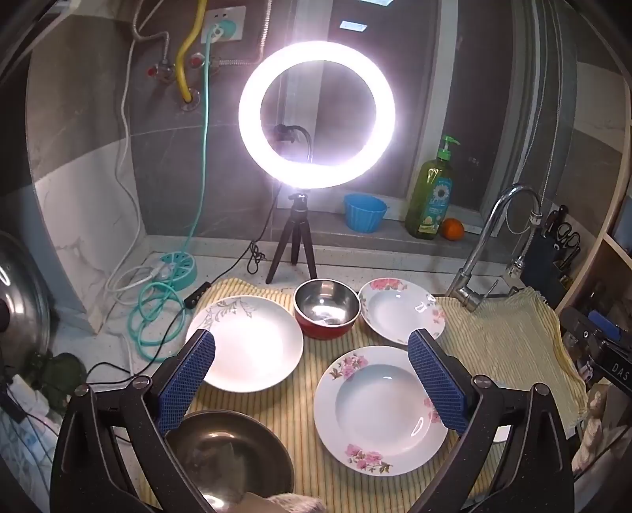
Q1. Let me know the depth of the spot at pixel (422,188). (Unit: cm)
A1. about 54.8 cm

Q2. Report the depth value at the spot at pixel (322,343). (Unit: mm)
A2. about 381 mm

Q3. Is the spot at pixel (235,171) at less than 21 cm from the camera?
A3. no

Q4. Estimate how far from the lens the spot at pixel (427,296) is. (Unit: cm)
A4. about 46.1 cm

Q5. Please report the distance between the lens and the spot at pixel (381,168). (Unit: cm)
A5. about 61.5 cm

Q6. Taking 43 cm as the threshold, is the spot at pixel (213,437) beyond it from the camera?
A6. no

